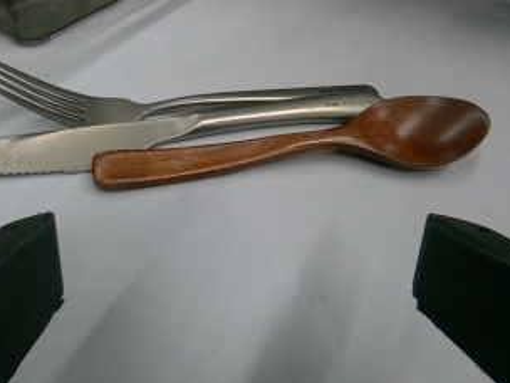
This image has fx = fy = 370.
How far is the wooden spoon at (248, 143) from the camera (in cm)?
16.8
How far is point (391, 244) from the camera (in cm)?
14.5
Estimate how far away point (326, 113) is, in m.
0.18
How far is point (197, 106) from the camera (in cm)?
17.5
